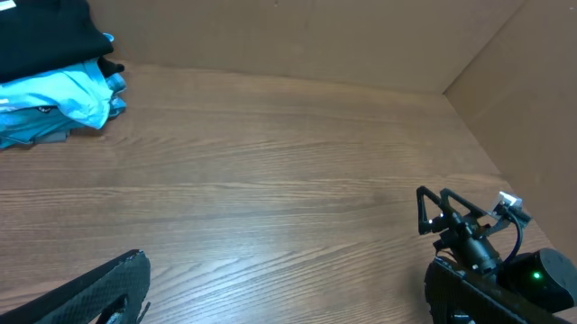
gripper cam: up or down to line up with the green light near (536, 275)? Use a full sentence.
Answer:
For the fingers to point right at the green light near (536, 275), the wrist-cam view says move down.
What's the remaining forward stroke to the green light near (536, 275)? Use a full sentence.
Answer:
Counting only the direction the gripper points, the green light near (536, 275) is ahead of the jaw tips by 20.4 cm.
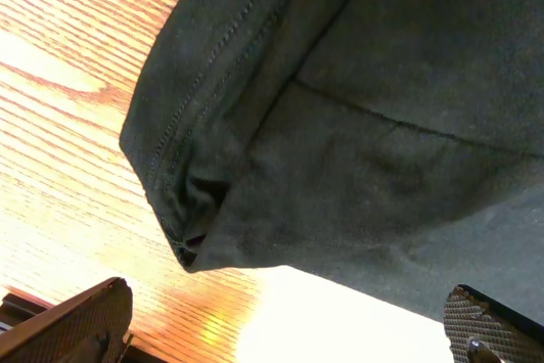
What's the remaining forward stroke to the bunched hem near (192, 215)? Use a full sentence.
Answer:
Counting only the direction the gripper points, the bunched hem near (192, 215) is ahead of the jaw tips by 6.5 cm.
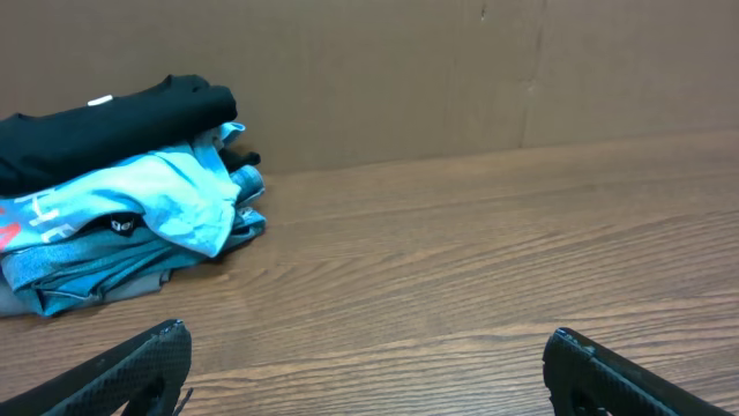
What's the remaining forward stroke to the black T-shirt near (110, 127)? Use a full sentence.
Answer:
Counting only the direction the gripper points, the black T-shirt near (110, 127) is ahead of the jaw tips by 27.8 cm.
